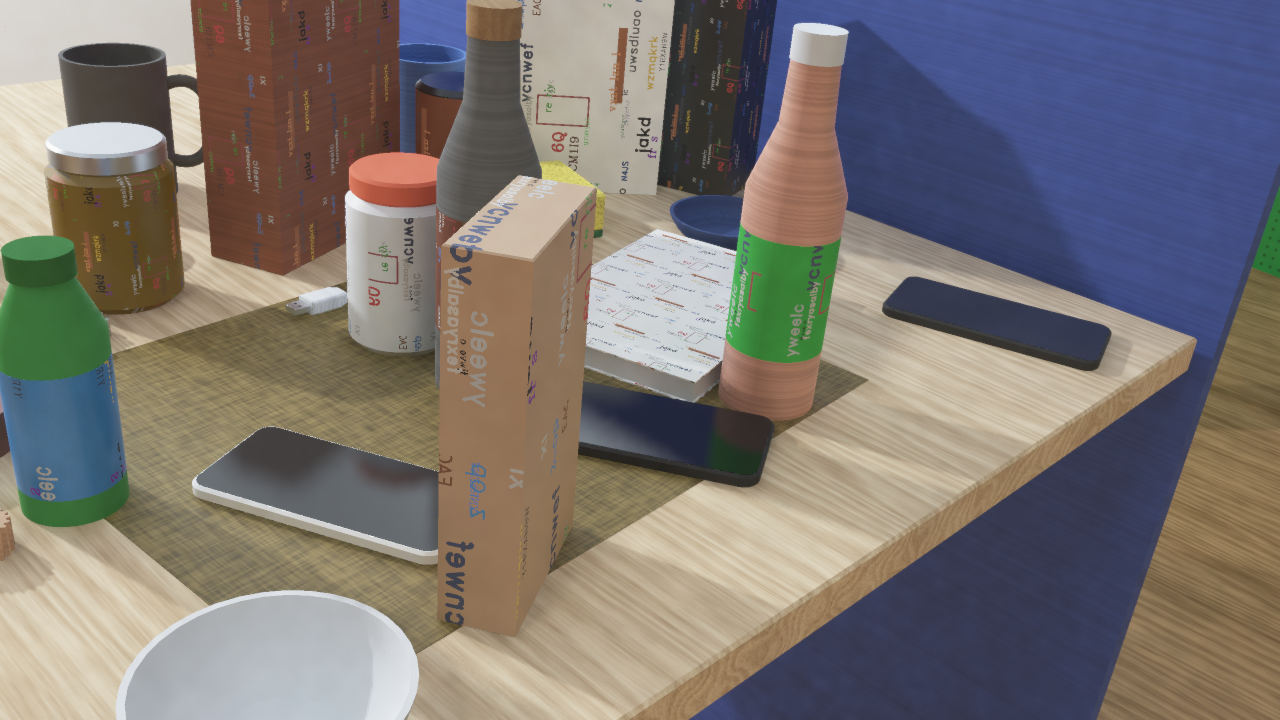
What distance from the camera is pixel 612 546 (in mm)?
608

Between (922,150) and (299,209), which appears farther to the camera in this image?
(922,150)

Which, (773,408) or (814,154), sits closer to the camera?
(814,154)

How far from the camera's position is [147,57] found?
38.23 inches

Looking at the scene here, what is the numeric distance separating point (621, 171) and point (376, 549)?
22.30 inches

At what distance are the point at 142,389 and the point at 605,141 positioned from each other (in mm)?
489

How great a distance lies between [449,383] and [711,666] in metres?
0.176

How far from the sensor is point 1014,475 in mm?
731

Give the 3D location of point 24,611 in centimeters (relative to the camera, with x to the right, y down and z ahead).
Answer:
(-27.1, 11.1, 52.9)

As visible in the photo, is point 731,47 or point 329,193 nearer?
point 329,193

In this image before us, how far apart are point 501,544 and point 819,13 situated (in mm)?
726

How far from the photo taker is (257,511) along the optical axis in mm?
602

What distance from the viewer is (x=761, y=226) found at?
0.689 metres

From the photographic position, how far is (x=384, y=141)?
0.943 metres

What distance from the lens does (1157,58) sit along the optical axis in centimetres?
89.1

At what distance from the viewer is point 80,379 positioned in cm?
55.6

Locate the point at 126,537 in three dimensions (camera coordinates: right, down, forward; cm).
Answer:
(-24.8, 8.6, 58.1)
